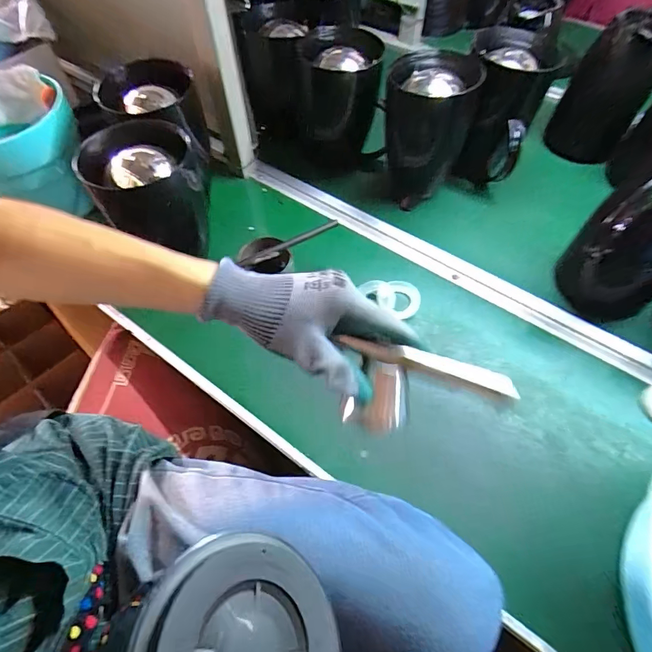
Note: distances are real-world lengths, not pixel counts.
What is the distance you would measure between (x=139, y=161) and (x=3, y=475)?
36.2cm

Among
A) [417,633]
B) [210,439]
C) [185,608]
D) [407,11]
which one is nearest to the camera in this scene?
[185,608]

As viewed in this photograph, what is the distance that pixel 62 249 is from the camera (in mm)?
309

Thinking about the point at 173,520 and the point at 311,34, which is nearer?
the point at 173,520

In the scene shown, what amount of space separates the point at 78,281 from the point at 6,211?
0.07 m

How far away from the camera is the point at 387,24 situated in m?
1.01

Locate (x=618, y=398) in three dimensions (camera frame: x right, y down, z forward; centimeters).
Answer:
(36.1, 9.0, 50.6)

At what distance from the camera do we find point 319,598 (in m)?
0.27

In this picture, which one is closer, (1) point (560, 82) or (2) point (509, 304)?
(2) point (509, 304)

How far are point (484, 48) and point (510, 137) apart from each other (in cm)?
13.3

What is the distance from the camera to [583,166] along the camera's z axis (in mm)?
738

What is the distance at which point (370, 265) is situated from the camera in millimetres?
606

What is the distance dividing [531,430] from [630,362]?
178 millimetres

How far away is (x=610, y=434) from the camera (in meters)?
0.48

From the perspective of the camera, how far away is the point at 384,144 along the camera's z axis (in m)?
0.72

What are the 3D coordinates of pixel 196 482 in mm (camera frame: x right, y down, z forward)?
(-122, 148, 389)

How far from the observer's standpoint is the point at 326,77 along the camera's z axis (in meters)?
0.64

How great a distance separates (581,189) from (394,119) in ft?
1.13

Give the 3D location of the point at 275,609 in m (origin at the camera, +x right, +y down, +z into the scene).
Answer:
(-0.031, 0.171, 0.248)

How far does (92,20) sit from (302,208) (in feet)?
1.81

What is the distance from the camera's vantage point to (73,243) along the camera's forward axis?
311mm

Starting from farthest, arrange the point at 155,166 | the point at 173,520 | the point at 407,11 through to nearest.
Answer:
the point at 407,11
the point at 155,166
the point at 173,520

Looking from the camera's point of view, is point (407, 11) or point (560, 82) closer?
point (560, 82)
